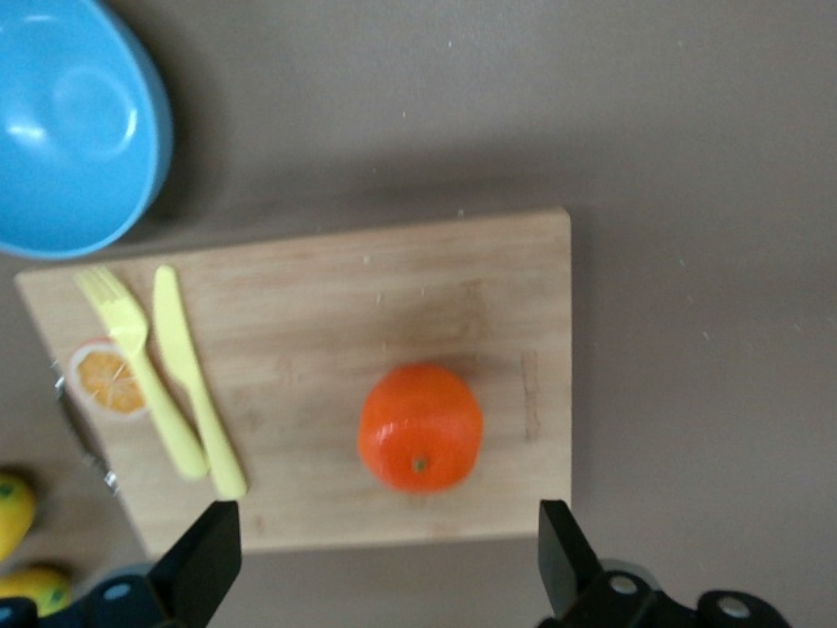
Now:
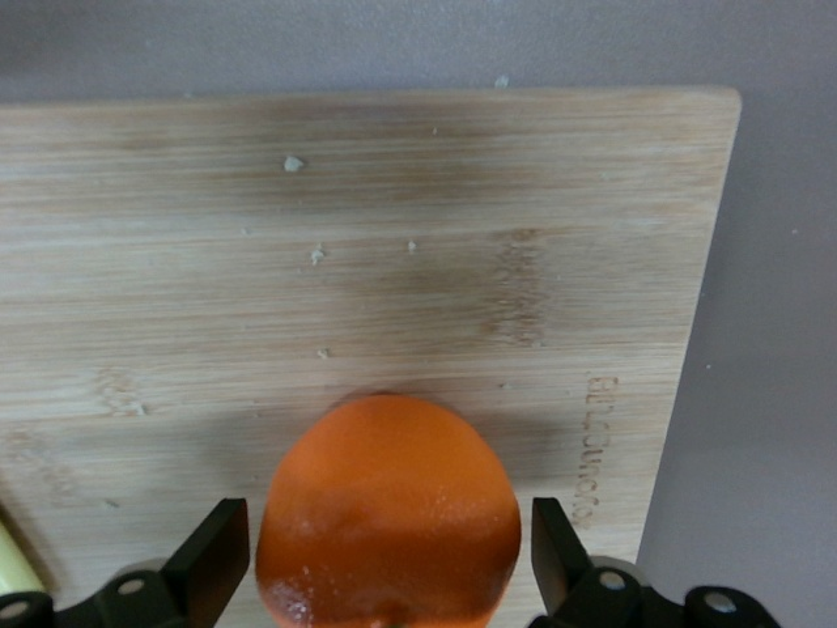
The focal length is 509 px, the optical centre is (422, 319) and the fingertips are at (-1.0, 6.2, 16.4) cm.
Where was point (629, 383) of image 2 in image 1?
[543, 353]
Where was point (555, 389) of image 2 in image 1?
[503, 357]
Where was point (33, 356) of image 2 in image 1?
[248, 352]
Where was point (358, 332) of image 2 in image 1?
[401, 333]
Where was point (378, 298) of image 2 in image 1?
[409, 317]
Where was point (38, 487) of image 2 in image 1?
[246, 420]
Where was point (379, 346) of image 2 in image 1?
[411, 339]
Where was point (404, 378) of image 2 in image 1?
[425, 355]
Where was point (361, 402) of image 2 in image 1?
[404, 366]
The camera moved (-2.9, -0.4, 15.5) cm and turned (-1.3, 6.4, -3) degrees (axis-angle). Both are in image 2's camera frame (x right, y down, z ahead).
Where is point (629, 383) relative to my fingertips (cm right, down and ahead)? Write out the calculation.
Match in image 1: (543, 353)
Lens distortion: small
Corrected for the turn = (543, 353) rotated by (1.3, -6.4, 3) degrees = (483, 346)
Shift in x = 483 - 629 = -146 px
Pixels from centre = 483 - 422 = 61 px
Depth = (focal length · move right - pixels from centre · move ahead) / shift = (509 · (-2.9) - 61 · 15.5) / (-146) = (-1476.1 - 945.5) / (-146) = -2421.6 / (-146) = 16.6 cm
Right of the camera = (x - centre x) · depth / focal length = (629 - 422) · 16.6 / 509 = 6.8 cm
Down from the camera = (y - centre y) · depth / focal length = (383 - 319) · 16.6 / 509 = 2.1 cm
Offset = (right, down, depth) - fingertips = (6.8, 2.1, 16.6) - (-1.0, 6.2, 16.4) = (7.8, -4.1, 0.2) cm
Between the fingers? no
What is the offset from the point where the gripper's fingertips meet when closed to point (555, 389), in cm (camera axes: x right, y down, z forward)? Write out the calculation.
Match in image 1: (503, 357)
Lens distortion: small
Corrected for the turn = (503, 357) rotated by (1.3, -6.4, 3) degrees = (444, 348)
Shift in x = 444 - 555 = -111 px
Pixels from centre = 444 - 422 = 22 px
Depth = (focal length · move right - pixels from centre · move ahead) / shift = (509 · (-2.9) - 22 · 15.5) / (-111) = (-1476.1 - 341) / (-111) = -1817.1 / (-111) = 16.4 cm
Right of the camera = (x - centre x) · depth / focal length = (555 - 422) · 16.4 / 509 = 4.3 cm
Down from the camera = (y - centre y) · depth / focal length = (389 - 319) · 16.4 / 509 = 2.3 cm
Offset = (right, down, depth) - fingertips = (4.3, 2.3, 16.4) - (-1.0, 6.2, 16.4) = (5.3, -3.9, 0.0) cm
Between the fingers? no
